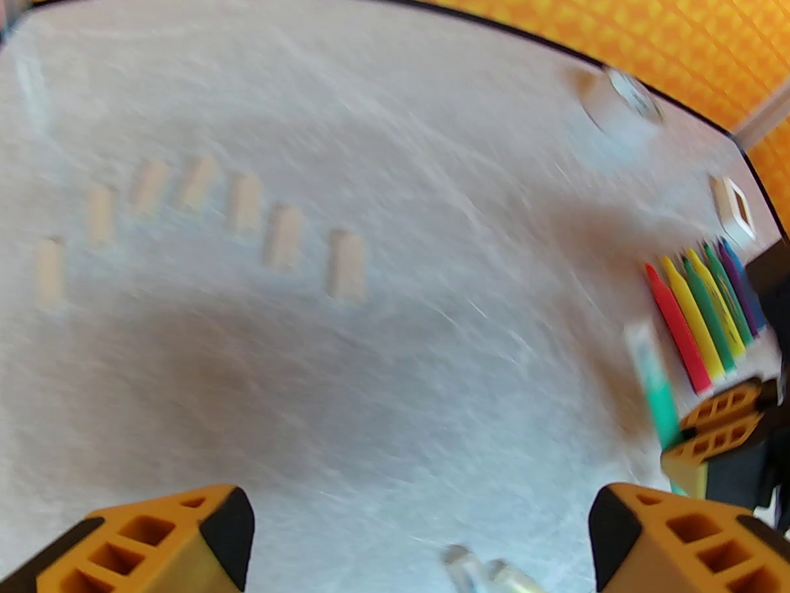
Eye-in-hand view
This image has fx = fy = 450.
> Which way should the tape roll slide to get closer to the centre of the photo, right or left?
Left.
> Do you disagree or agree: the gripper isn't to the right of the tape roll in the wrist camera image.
Agree.
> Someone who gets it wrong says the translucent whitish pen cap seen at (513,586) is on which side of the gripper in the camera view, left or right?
Left.
